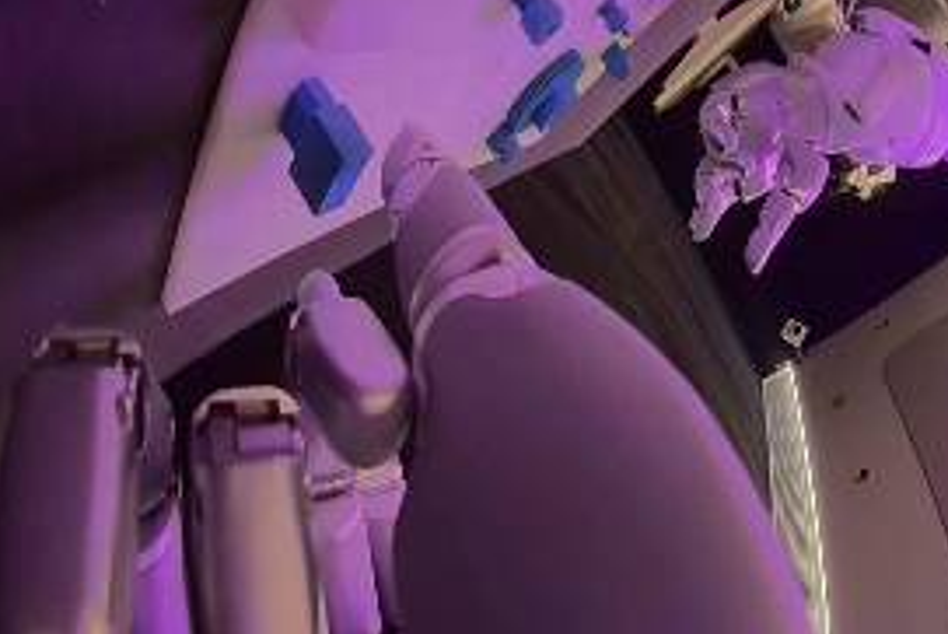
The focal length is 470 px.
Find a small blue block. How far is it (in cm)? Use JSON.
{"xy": [327, 145], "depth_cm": 11.5}
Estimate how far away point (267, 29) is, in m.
0.093
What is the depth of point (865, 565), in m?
1.381
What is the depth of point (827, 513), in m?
1.719
